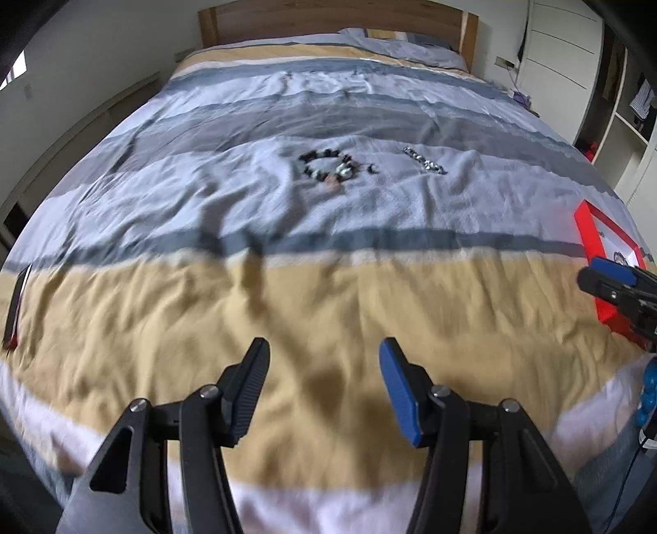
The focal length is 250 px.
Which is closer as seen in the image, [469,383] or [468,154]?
[469,383]

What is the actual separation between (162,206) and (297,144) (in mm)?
185

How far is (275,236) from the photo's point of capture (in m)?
0.211

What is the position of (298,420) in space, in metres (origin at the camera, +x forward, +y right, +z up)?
(0.130, -0.016, -0.084)

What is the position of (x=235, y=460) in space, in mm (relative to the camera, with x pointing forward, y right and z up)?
(116, -55, -112)

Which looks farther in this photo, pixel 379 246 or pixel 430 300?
pixel 379 246

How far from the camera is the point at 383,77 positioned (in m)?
0.591

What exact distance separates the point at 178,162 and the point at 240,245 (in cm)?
21.2

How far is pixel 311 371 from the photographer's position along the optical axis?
145 millimetres

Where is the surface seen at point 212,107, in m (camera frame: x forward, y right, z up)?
(0.436, -0.256, 0.385)

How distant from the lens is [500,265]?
19.3 cm

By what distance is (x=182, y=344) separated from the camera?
0.152 meters

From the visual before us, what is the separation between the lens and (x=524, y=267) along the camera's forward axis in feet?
0.637

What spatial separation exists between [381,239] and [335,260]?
45mm

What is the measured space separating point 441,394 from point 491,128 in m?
0.576

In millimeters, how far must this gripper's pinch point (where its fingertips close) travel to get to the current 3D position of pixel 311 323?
38

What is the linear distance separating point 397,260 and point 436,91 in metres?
0.673

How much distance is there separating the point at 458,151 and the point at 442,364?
1.050ft

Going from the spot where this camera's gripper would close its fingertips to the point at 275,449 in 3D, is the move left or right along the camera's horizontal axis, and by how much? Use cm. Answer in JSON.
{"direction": "left", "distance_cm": 2.9}

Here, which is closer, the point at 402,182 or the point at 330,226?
the point at 330,226

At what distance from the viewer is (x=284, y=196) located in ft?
0.774

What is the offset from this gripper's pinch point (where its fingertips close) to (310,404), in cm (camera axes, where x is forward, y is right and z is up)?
(0.3, -0.9, -4.0)

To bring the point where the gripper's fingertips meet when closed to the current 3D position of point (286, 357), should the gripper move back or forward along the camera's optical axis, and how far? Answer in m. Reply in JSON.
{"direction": "forward", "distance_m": 0.020}

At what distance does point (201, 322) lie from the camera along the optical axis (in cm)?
16.3

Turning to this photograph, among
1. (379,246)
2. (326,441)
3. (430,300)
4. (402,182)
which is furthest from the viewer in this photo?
(402,182)

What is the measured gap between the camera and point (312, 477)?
11.1cm

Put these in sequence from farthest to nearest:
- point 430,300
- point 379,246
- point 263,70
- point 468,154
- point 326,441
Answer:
point 263,70, point 468,154, point 379,246, point 430,300, point 326,441
